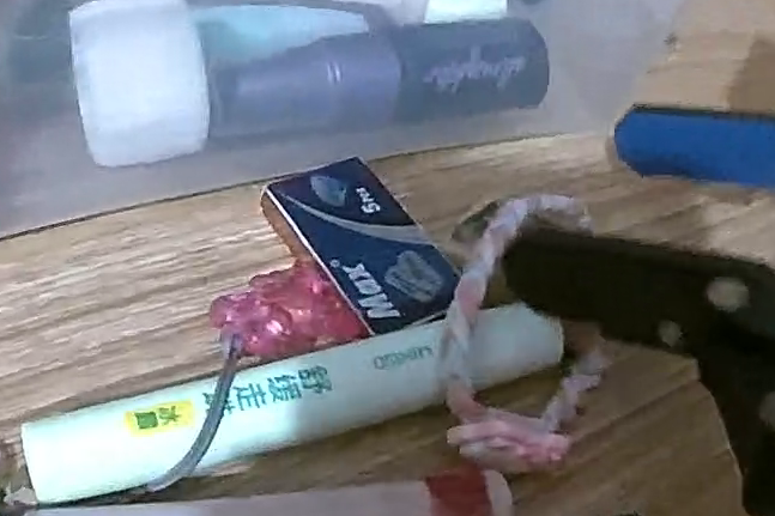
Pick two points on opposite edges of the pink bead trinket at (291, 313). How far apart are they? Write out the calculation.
Actual size ≈ 2.4 cm
Edges: (231, 339), (339, 294)
Size in the image = √((339 − 231)² + (339 − 294)²) = 117 px
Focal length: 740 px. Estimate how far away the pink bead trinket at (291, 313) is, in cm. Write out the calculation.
Depth = focal length × actual size / size in the image = 740 × 2.4 / 117 = 15.2 cm
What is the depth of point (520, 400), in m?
0.15
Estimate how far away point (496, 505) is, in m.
0.12
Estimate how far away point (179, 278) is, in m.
0.16
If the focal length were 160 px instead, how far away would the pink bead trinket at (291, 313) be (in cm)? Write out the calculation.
Depth = focal length × actual size / size in the image = 160 × 2.4 / 117 = 3.3 cm
